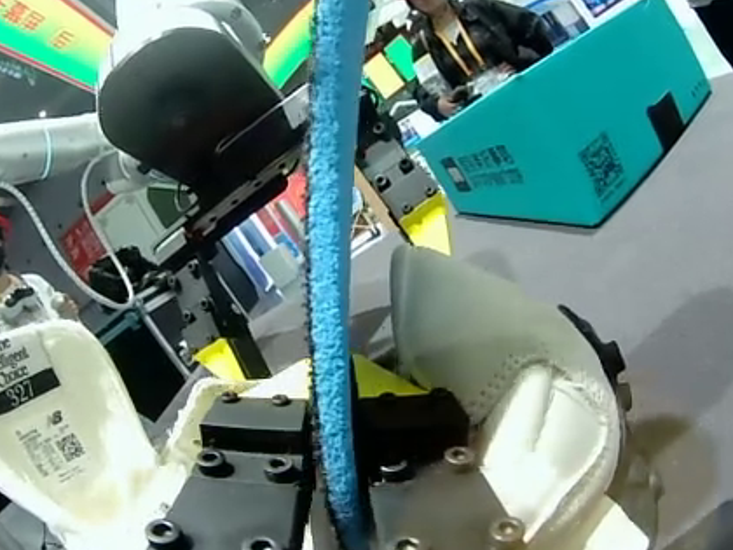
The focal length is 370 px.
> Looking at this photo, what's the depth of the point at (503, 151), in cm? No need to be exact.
34
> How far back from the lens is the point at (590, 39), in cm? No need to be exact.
23
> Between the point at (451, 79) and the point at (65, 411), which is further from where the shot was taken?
point at (451, 79)
